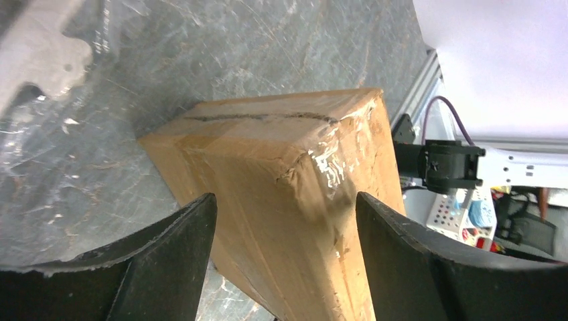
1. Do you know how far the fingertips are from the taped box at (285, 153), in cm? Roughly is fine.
Approximately 4 cm.
